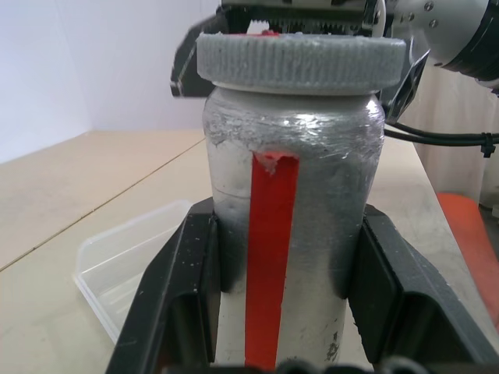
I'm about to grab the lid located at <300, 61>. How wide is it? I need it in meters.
0.011 meters

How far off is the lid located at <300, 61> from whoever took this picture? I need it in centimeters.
5.8 centimeters

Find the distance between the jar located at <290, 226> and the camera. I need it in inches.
2.6 inches

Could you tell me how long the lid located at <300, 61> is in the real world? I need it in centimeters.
4.3 centimeters

